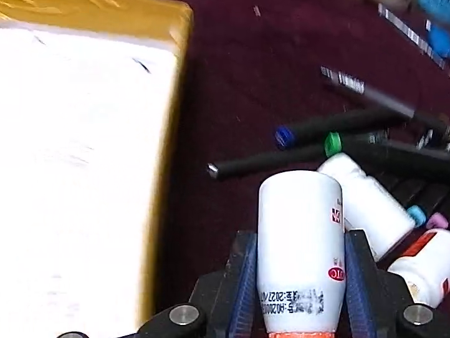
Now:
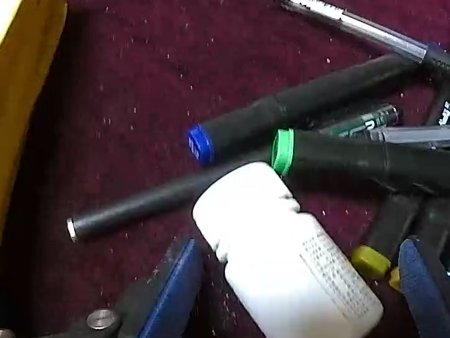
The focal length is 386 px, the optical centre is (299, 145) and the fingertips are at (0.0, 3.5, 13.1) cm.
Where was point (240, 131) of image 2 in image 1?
[306, 132]
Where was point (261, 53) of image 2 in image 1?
[306, 101]
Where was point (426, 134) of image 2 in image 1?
[414, 149]
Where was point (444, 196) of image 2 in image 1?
[439, 182]
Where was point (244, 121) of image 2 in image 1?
[307, 128]
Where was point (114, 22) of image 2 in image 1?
[212, 69]
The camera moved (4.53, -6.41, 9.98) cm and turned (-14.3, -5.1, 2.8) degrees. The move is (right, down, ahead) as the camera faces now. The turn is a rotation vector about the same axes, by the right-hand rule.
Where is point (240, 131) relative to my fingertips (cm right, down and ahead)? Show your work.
Same point in image 1: (306, 132)
Lens distortion: small
Corrected for the turn = (306, 132) rotated by (14.3, 5.1, -2.8) degrees = (339, 31)
Parallax in y = 31 - 131 = -100 px
Pixels from centre = 31 - 145 = -114 px
Depth = (focal length * move down - pixels from centre * move ahead) / parallax = (386 * (-6.41) - (-114) * 9.98) / (-100) = (-2474.26 - (-1137.72)) / (-100) = -1336.54 / (-100) = 13.4 cm
Right of the camera = (x - centre x) * depth / focal length = (240 - 299) * 13.4 / 386 = -2.0 cm
Down from the camera = (y - centre y) * depth / focal length = (131 - 145) * 13.4 / 386 = -0.5 cm
Offset = (right, down, depth) - fingertips = (-2.0, -0.5, 13.4) - (0.0, 3.5, 13.1) = (-2.0, -4.0, 0.3) cm
Is that point where the fingertips would close? no
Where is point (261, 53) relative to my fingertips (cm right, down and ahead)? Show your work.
Same point in image 1: (306, 101)
Lens distortion: small
Corrected for the turn = (306, 101) rotated by (14.3, 5.1, -2.8) degrees = (337, -3)
Parallax in x = 337 - 261 = 76 px
Pixels from centre = 337 - 299 = 38 px
Depth = (focal length * move right - pixels from centre * move ahead) / parallax = (386 * 4.53 - 38 * 9.98) / 76 = (1748.58 - 379.24) / 76 = 1369.34 / 76 = 18.0 cm
Right of the camera = (x - centre x) * depth / focal length = (261 - 299) * 18.0 / 386 = -1.8 cm
Down from the camera = (y - centre y) * depth / focal length = (53 - 145) * 18.0 / 386 = -4.3 cm
Offset = (right, down, depth) - fingertips = (-1.8, -4.3, 18.0) - (0.0, 3.5, 13.1) = (-1.8, -7.8, 4.9) cm
Is that point where the fingertips would close? no
